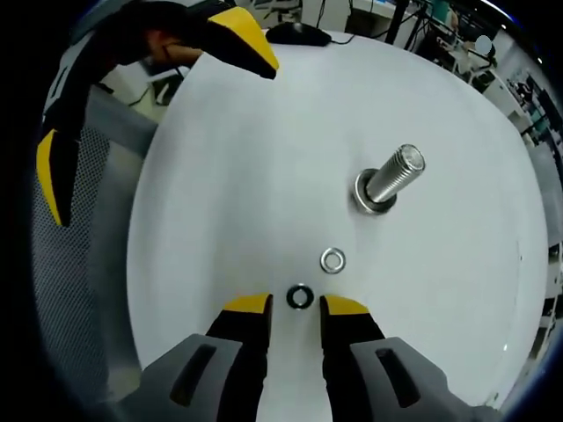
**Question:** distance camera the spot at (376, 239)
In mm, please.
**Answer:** 135

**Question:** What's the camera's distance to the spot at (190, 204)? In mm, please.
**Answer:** 144

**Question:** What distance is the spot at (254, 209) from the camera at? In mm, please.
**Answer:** 142

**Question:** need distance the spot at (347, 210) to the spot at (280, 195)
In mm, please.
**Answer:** 53

